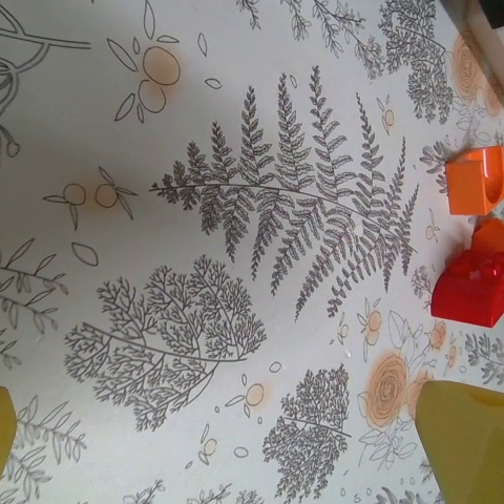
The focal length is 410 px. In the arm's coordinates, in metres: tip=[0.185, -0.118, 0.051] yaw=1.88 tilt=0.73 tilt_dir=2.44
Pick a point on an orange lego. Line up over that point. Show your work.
Orange lego: at (478, 173)
Where the gripper would land: (133, 355)
Error right in the image ≈ 0.198 m
Error up in the image ≈ 0.064 m
Image right, in the arm's axes = (cos(yaw), sin(yaw)) = (cos(1.88), sin(1.88)) = (-0.304, 0.953)
Image up, in the arm's axes = (-sin(yaw), cos(yaw)) = (-0.953, -0.304)
Move = error right × image right + error up × image up = 0.198 × (-0.304, 0.953) + 0.064 × (-0.953, -0.304) = (-0.121, 0.169) m
Target = tip + move = (0.185, -0.118) + (-0.121, 0.169) = (0.064, 0.051) m
Distance to move = √((-0.121)² + 0.169²) = 0.208 m
Already lined up (within 0.02 m)? 0.208 ≥ 0.02, so no
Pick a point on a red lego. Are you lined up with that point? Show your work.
Red lego: at (480, 284)
Where the gripper would land: (133, 355)
Error right in the image ≈ 0.198 m
Error up in the image ≈ 0.004 m
Image right, in the arm's axes = (cos(yaw), sin(yaw)) = (cos(1.88), sin(1.88)) = (-0.304, 0.953)
Image up, in the arm's axes = (-sin(yaw), cos(yaw)) = (-0.953, -0.304)
Move = error right × image right + error up × image up = 0.198 × (-0.304, 0.953) + 0.004 × (-0.953, -0.304) = (-0.064, 0.187) m
Target = tip + move = (0.185, -0.118) + (-0.064, 0.187) = (0.121, 0.069) m
Distance to move = √((-0.064)² + 0.187²) = 0.198 m
Lined up (within 0.02 m)? 0.198 ≥ 0.02, so no
